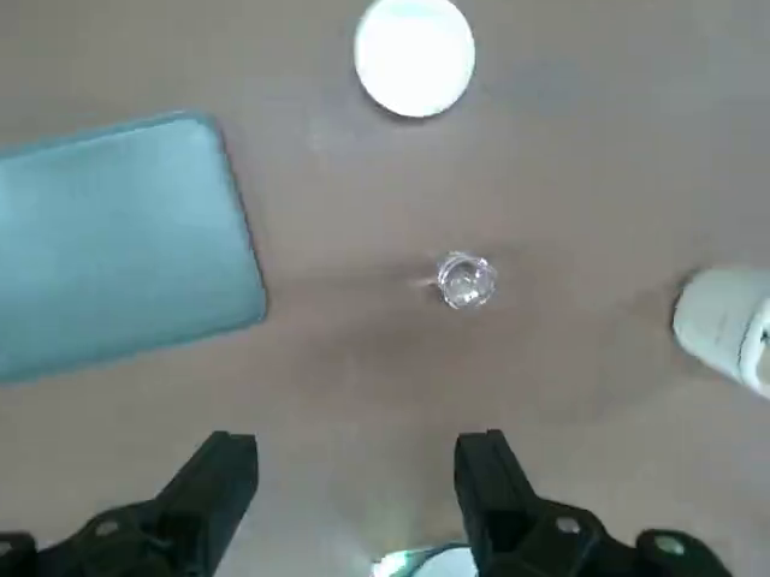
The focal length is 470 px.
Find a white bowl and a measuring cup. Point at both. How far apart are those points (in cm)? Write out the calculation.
White bowl: at (416, 54), depth ≈ 48.2 cm
Measuring cup: at (465, 281), depth ≈ 57.7 cm
Difference across the image ≈ 24.3 cm
Depth difference = 57.7 − 48.2 = 9.5 cm
Distance = √(difference across the image² + depth difference²) = √(24.3² + 9.5²) = 26.1 cm
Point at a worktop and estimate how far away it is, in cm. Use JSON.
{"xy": [542, 158], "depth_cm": 55.0}
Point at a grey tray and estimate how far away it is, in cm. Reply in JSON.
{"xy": [119, 242], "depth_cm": 52.2}
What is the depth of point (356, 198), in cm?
54.1
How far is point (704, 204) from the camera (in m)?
0.58
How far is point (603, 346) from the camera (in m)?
0.62
